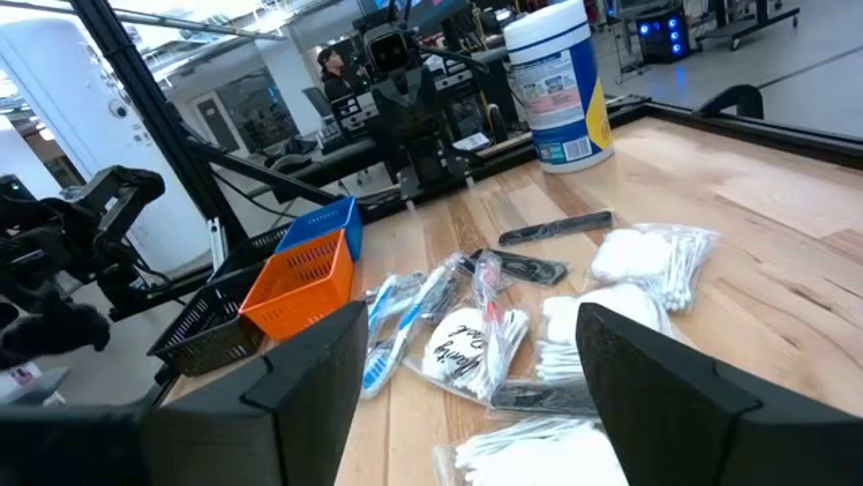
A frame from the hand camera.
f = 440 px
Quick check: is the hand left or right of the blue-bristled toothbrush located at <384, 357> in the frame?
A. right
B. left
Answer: A
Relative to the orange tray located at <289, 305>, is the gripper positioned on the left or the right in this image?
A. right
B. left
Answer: A
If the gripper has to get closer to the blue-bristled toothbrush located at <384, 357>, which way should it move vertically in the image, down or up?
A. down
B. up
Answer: A
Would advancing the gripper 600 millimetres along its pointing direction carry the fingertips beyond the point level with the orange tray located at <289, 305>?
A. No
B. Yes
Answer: B
